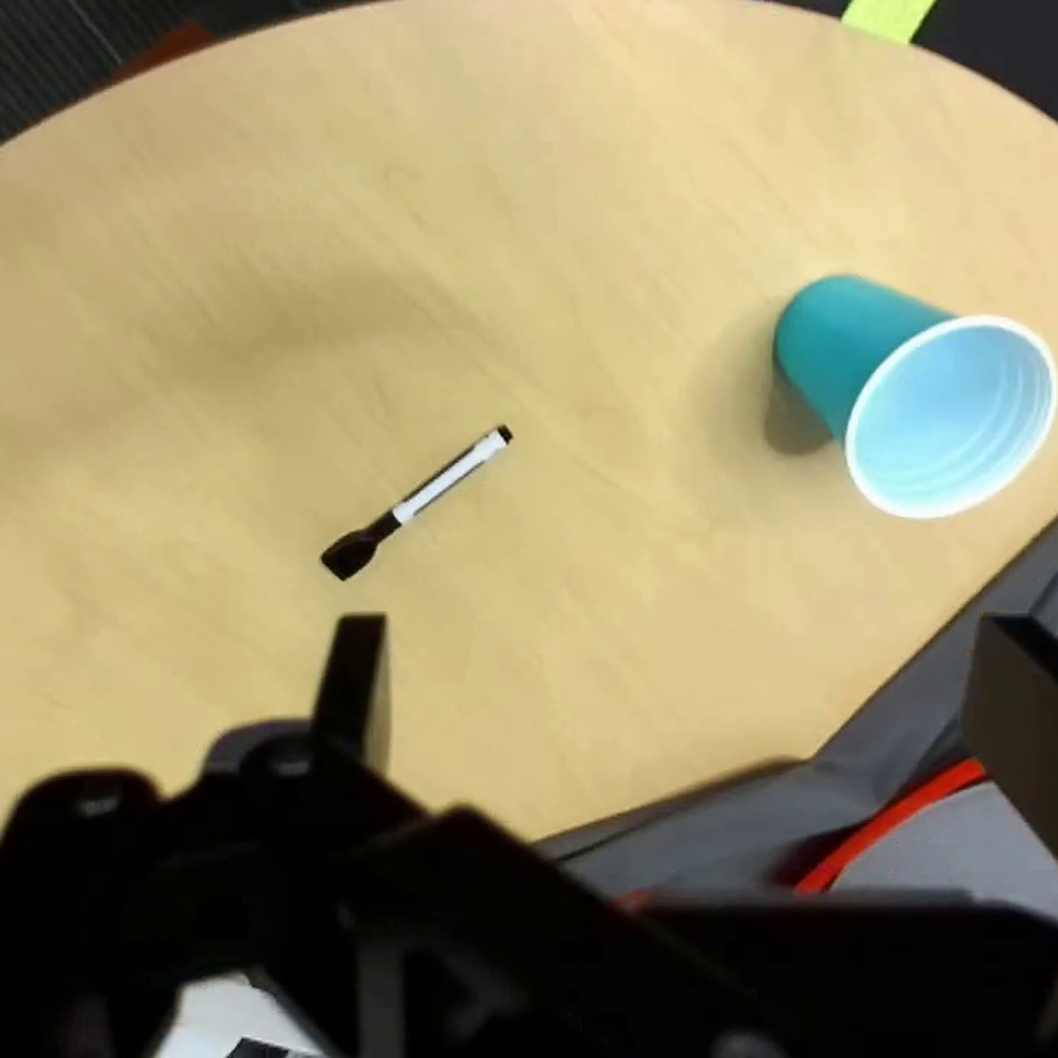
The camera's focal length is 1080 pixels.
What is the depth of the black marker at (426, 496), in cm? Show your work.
Actual size: about 12.3 cm
Edge pixels: (329, 570), (511, 433)
Size in pixels = sqrt((511 - 329)^2 + (570 - 433)^2) = 228 px
Depth = focal length * actual size / size in pixels = 1080 * 12.3 / 228 = 58.3 cm
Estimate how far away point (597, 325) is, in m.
0.548
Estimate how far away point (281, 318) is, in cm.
51.0
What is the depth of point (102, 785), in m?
0.108
